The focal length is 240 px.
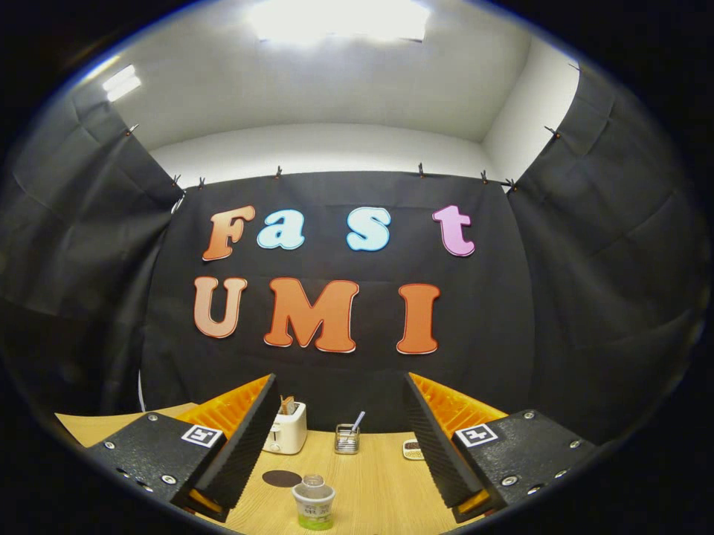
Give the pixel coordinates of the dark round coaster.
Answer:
(282,478)

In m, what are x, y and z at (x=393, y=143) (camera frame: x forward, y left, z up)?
(2.269, -0.406, 1.512)

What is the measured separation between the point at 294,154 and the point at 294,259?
1.79 m

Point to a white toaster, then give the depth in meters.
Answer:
[287, 429], 0.493 meters

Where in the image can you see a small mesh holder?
[346,438]

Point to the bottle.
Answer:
[314, 507]

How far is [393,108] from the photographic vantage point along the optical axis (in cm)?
214.4

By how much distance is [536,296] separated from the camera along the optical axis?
0.85 meters

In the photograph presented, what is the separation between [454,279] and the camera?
93.9cm

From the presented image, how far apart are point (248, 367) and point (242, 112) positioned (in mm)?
3212

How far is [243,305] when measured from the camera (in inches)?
37.51

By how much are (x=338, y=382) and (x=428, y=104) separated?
9.685 feet

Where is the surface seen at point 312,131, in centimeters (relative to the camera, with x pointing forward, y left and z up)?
(241.0, 49.9, 183.2)

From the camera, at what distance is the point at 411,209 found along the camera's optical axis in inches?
44.85

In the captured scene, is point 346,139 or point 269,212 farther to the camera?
point 346,139

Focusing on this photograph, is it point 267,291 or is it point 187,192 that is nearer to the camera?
point 267,291

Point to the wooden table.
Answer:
(382, 483)

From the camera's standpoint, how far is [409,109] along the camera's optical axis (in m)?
2.13

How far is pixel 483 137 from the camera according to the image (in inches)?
89.57

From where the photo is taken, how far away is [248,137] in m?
2.46

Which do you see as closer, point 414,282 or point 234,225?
point 414,282

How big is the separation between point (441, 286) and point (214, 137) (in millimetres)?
3682
